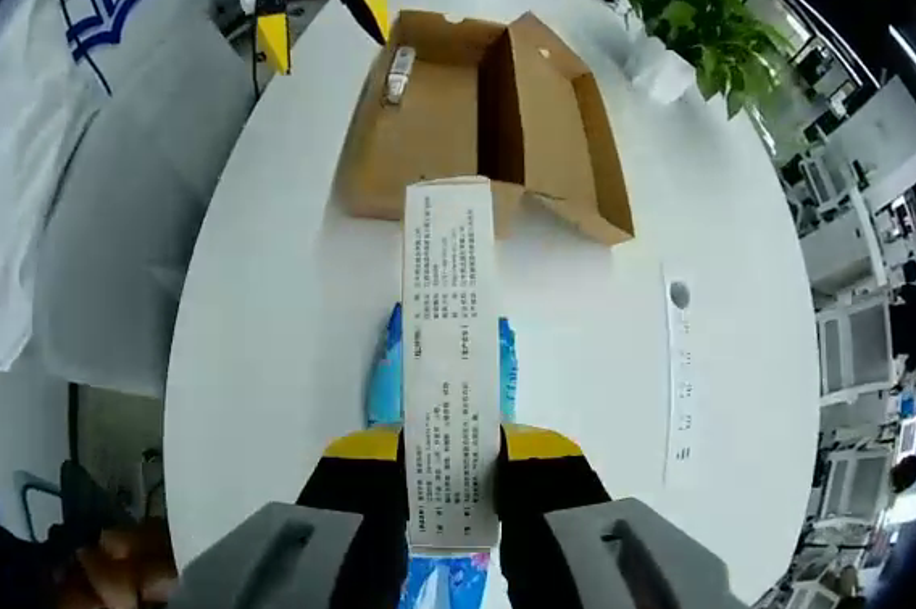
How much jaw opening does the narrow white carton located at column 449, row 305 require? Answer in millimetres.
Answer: 26
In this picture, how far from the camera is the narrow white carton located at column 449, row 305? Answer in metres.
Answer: 0.097
